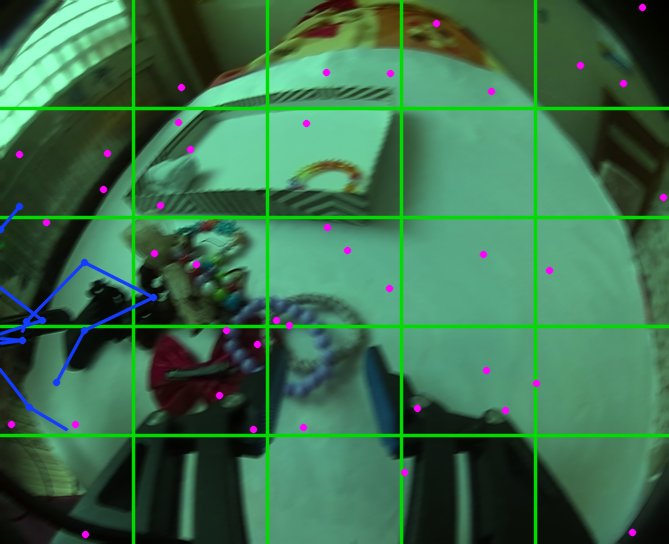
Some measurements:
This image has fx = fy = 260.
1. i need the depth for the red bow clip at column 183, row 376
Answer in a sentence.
I'd say 0.148 m.
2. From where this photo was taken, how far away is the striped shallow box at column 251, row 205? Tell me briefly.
Looks like 0.217 m.
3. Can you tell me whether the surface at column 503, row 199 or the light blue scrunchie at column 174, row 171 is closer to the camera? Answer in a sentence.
Pretty sure it's the surface at column 503, row 199.
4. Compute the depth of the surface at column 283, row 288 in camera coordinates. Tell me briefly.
Around 0.189 m.
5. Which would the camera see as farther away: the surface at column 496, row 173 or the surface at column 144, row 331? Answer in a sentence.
The surface at column 496, row 173 is further away.
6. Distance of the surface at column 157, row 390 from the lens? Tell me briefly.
Depth: 0.148 m.
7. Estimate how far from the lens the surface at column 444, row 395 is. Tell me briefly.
Looks like 0.135 m.
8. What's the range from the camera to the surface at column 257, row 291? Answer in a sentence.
It's about 0.192 m away.
